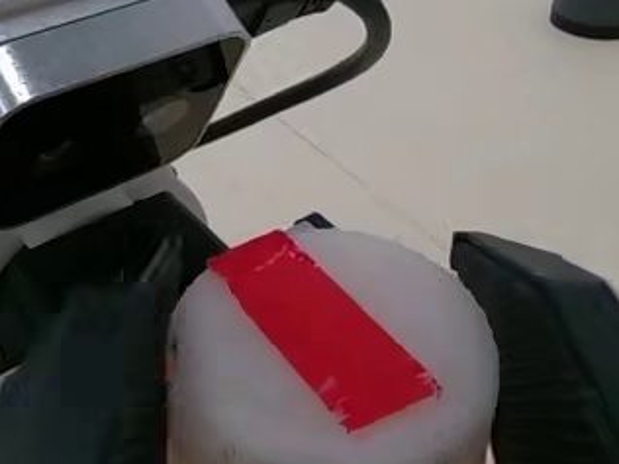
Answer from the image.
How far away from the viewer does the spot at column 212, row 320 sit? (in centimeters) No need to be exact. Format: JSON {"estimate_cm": 9}
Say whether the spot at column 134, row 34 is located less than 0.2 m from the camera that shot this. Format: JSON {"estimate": true}
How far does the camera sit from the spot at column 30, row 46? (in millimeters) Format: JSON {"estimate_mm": 100}
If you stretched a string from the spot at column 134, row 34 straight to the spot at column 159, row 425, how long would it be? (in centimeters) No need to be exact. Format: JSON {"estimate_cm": 6}
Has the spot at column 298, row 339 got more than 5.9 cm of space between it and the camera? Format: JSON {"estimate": true}
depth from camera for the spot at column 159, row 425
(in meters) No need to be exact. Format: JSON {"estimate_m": 0.08}
